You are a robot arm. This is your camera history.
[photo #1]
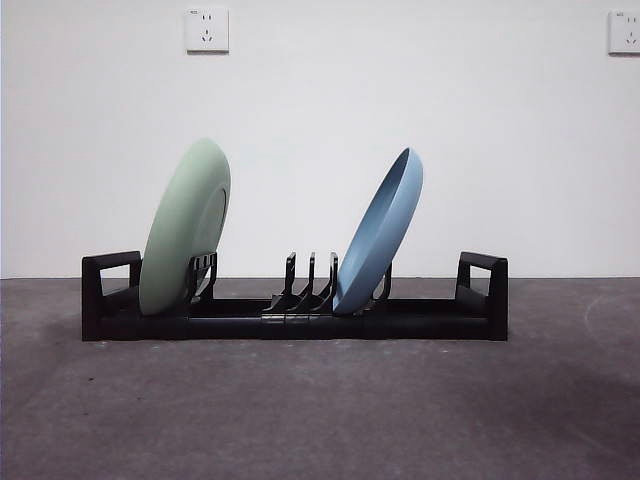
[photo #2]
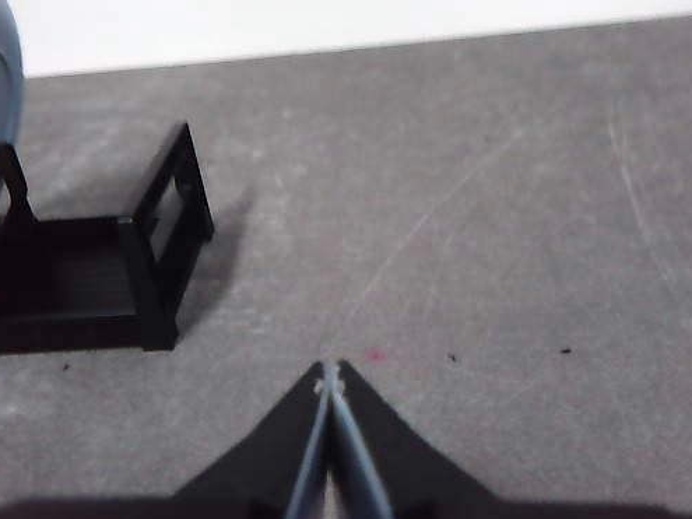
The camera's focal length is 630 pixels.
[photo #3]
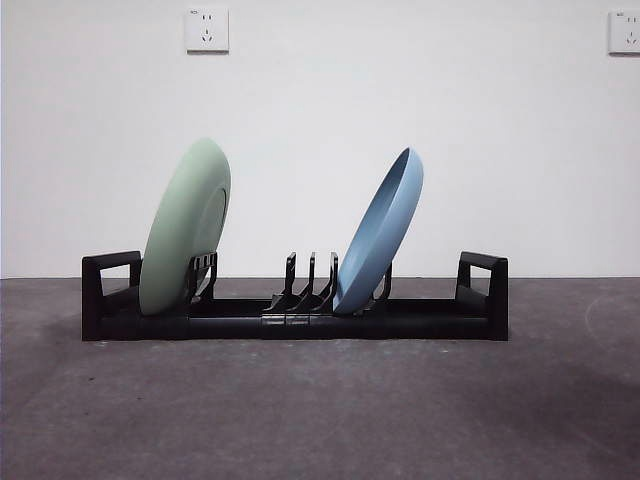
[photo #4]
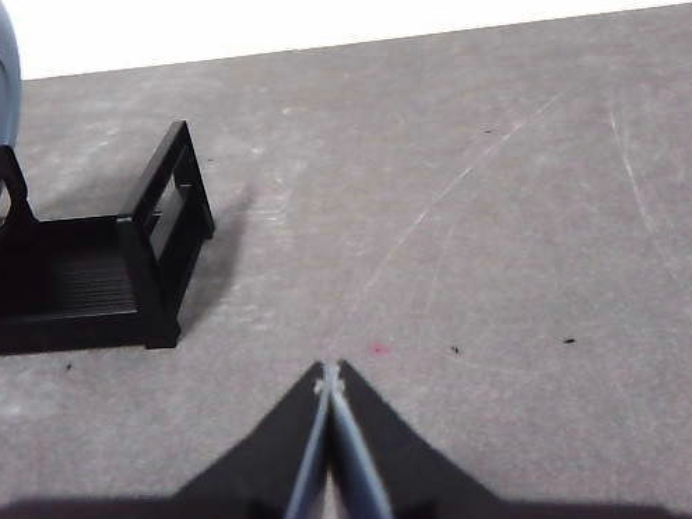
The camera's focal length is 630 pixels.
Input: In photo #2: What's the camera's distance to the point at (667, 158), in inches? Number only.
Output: 17.7
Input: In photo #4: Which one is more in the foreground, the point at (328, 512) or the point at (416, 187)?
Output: point at (328, 512)
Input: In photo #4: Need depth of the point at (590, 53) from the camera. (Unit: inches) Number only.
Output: 24.3
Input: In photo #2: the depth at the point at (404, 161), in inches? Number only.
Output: 19.0
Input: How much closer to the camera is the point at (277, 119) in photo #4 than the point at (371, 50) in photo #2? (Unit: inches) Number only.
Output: 6.2
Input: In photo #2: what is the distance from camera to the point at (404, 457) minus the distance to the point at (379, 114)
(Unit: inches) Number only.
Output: -18.8
